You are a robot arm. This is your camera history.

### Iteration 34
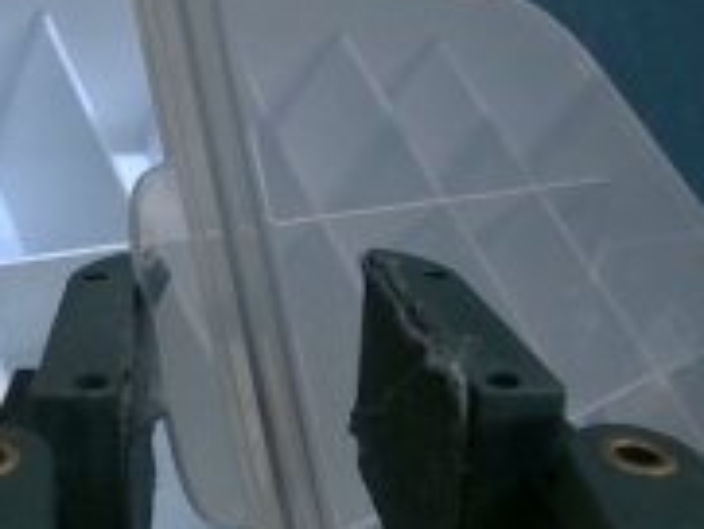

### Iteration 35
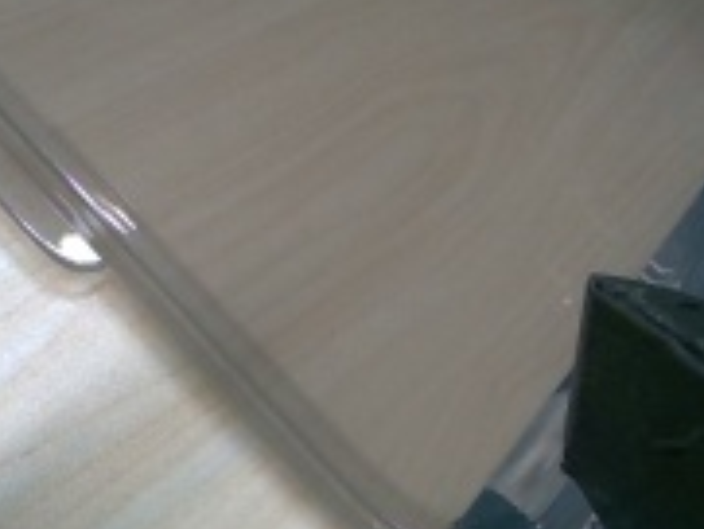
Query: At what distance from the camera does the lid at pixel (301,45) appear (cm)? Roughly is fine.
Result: approx. 23 cm
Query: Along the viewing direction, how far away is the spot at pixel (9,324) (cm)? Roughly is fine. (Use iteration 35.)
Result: approx. 14 cm
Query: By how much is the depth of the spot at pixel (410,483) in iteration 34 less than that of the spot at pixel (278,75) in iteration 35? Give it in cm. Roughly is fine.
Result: 12 cm
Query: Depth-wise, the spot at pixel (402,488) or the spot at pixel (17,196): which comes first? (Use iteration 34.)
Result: the spot at pixel (402,488)
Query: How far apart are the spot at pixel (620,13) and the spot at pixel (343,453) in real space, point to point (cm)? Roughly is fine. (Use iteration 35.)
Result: approx. 24 cm
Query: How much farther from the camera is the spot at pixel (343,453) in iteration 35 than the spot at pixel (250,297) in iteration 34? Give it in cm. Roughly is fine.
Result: 8 cm
